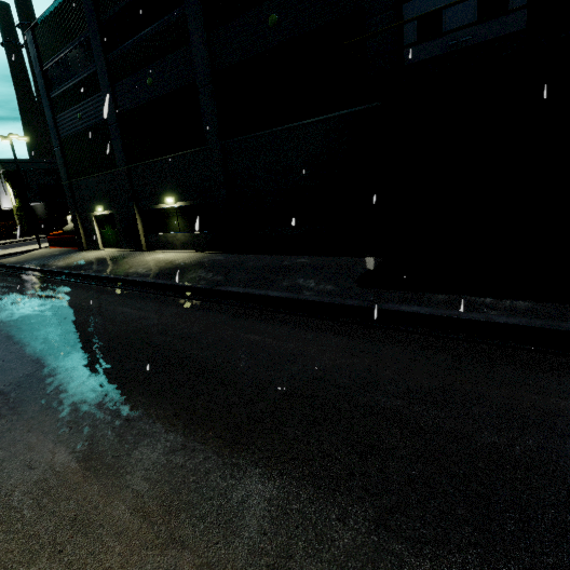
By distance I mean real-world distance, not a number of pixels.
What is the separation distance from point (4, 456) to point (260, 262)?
34.0 feet

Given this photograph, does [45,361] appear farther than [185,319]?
No

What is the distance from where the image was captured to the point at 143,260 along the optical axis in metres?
18.2

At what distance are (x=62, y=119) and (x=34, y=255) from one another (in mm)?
11309

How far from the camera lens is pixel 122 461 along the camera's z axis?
412cm

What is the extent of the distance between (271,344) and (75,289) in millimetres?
10494

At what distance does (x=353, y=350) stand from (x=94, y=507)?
428 centimetres

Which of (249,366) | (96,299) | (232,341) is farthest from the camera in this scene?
(96,299)

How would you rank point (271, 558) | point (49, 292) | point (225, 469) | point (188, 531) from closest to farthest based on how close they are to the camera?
point (271, 558) < point (188, 531) < point (225, 469) < point (49, 292)

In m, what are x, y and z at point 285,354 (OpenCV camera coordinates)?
(0.00, 1.26, 6.31)

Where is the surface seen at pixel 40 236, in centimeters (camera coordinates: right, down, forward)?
(-3546, -694, 4870)

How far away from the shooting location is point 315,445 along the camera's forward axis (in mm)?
4071

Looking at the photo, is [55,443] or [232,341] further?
[232,341]

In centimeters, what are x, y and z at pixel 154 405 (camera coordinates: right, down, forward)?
(-196, 180, 517)

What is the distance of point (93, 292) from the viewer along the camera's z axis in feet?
41.8

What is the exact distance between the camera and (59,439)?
4.61 meters

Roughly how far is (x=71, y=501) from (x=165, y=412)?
149 cm

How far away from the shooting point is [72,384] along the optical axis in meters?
6.04

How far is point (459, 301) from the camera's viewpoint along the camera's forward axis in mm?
8223

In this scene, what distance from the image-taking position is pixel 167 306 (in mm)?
9982

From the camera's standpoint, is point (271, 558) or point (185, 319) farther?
point (185, 319)

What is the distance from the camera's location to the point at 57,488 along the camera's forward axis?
381 cm

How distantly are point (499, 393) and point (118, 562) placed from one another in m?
4.63
